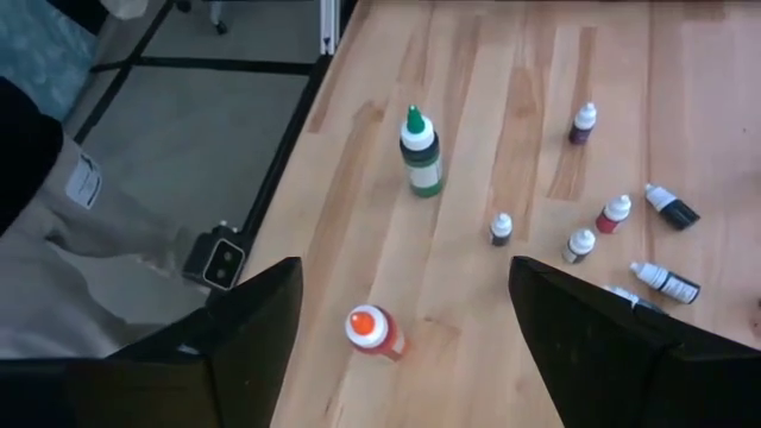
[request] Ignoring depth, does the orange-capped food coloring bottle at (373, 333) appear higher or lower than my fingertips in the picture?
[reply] In the picture, the orange-capped food coloring bottle at (373, 333) appears lower than the fingertips.
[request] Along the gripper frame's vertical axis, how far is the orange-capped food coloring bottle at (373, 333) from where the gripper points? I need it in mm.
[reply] It's 111 mm down in the gripper's frame.
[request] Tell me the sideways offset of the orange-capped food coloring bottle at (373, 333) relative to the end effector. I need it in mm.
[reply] About 14 mm to the left.
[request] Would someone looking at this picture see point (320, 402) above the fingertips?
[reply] No.
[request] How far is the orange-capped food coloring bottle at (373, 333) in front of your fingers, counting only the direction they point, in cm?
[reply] The orange-capped food coloring bottle at (373, 333): 11.7 cm.
